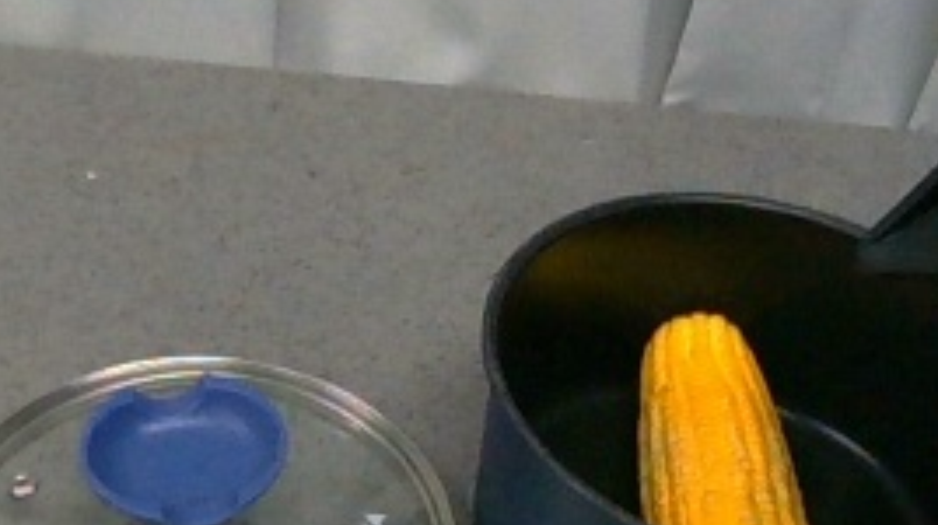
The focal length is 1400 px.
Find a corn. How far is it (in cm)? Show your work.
Pixel: (708, 432)
Edge pixels: (640, 475), (782, 435)
Span in the image = sqrt((782 - 640)^2 + (475 - 435)^2) = 148 px
Real span ≈ 4.5 cm
Depth = focal length * real span / span in the image = 1400 * 4.5 / 148 = 42.6 cm
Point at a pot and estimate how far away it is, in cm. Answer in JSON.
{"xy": [918, 404], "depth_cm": 47.2}
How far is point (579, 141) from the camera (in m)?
0.687
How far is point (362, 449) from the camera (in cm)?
49.8
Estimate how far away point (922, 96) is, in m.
0.710
